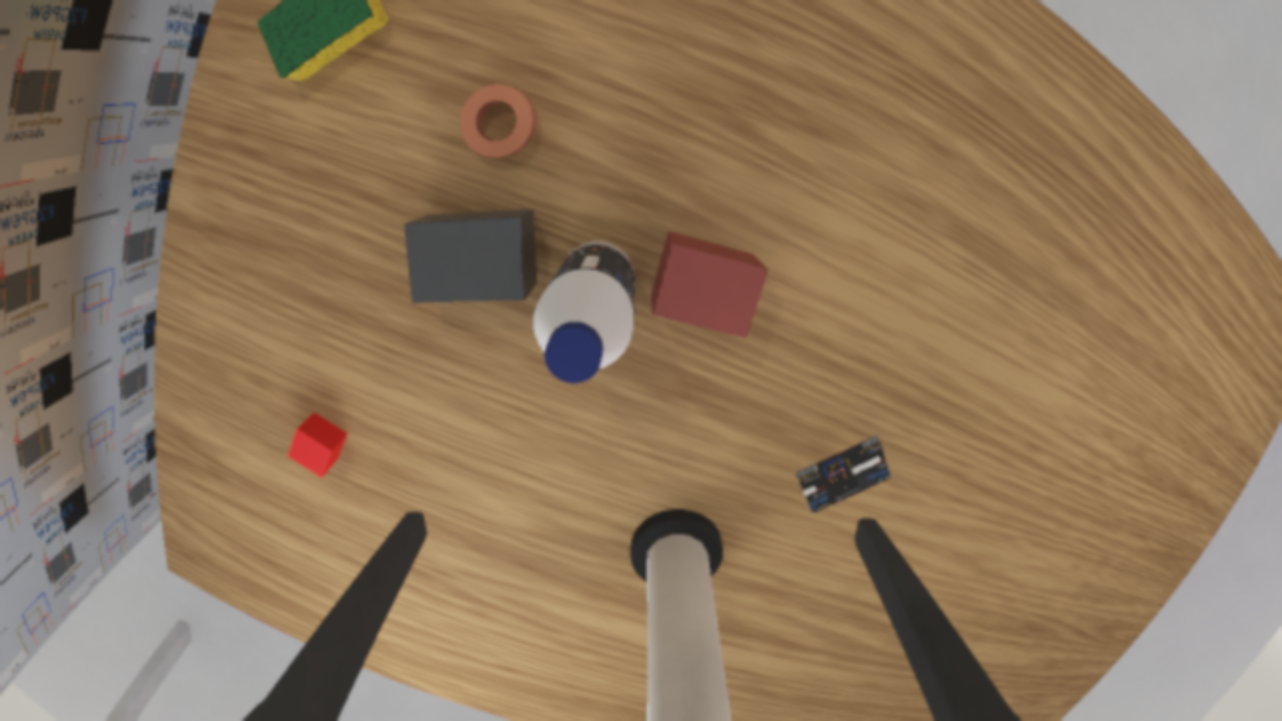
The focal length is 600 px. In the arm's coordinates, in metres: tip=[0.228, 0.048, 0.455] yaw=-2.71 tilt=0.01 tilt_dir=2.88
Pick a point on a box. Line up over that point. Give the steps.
Box: pixel (708, 285)
Spot straight below the gripper: (641, 249)
Error right in the image: about 0.047 m
Error up in the image: about -0.014 m
Image right, in the arm's axes = (cos(yaw), sin(yaw)) = (cos(-2.71), sin(-2.71)) = (-0.908, -0.418)
Image up, in the arm's axes = (-sin(yaw), cos(yaw)) = (0.418, -0.908)
Move = error right * image right + error up * image up = 0.047 * (-0.908, -0.418) + (-0.014) * (0.418, -0.908) = (-0.049, -0.007) m
New position = tip + move = (0.228, 0.048) + (-0.049, -0.007) = (0.179, 0.041) m
Distance to move = sqrt((-0.049)^2 + (-0.007)^2) = 0.049 m
Lined up to begin with (within 0.02 m)? 0.049 >= 0.02, so no
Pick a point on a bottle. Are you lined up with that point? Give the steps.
Bottle: pixel (585, 311)
Spot straight below the gripper: (641, 249)
Error right in the image: about -0.030 m
Error up in the image: about -0.007 m
Image right, in the arm's axes = (cos(yaw), sin(yaw)) = (cos(-2.71), sin(-2.71)) = (-0.908, -0.418)
Image up, in the arm's axes = (-sin(yaw), cos(yaw)) = (0.418, -0.908)
Move = error right * image right + error up * image up = -0.030 * (-0.908, -0.418) + (-0.007) * (0.418, -0.908) = (0.024, 0.019) m
New position = tip + move = (0.228, 0.048) + (0.024, 0.019) = (0.252, 0.067) m
Distance to move = sqrt(0.024^2 + 0.019^2) = 0.031 m
Lined up (within 0.02 m)? 0.031 >= 0.02, so no
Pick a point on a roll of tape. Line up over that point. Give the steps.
Roll of tape: pixel (475, 121)
Spot straight below the gripper: (641, 249)
Error right in the image: about -0.125 m
Error up in the image: about 0.103 m
Image right, in the arm's axes = (cos(yaw), sin(yaw)) = (cos(-2.71), sin(-2.71)) = (-0.908, -0.418)
Image up, in the arm's axes = (-sin(yaw), cos(yaw)) = (0.418, -0.908)
Move = error right * image right + error up * image up = -0.125 * (-0.908, -0.418) + 0.103 * (0.418, -0.908) = (0.157, -0.041) m
New position = tip + move = (0.228, 0.048) + (0.157, -0.041) = (0.385, 0.007) m
Distance to move = sqrt(0.157^2 + (-0.041)^2) = 0.162 m
Lined up to begin with (within 0.02 m)? 0.162 >= 0.02, so no
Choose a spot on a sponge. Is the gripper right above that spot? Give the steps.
Sponge: pixel (317, 33)
Spot straight below the gripper: (641, 249)
Error right in the image: about -0.251 m
Error up in the image: about 0.186 m
Image right, in the arm's axes = (cos(yaw), sin(yaw)) = (cos(-2.71), sin(-2.71)) = (-0.908, -0.418)
Image up, in the arm's axes = (-sin(yaw), cos(yaw)) = (0.418, -0.908)
Move = error right * image right + error up * image up = -0.251 * (-0.908, -0.418) + 0.186 * (0.418, -0.908) = (0.306, -0.064) m
New position = tip + move = (0.228, 0.048) + (0.306, -0.064) = (0.534, -0.016) m
Distance to move = sqrt(0.306^2 + (-0.064)^2) = 0.313 m
Lined up (within 0.02 m)? 0.313 >= 0.02, so no
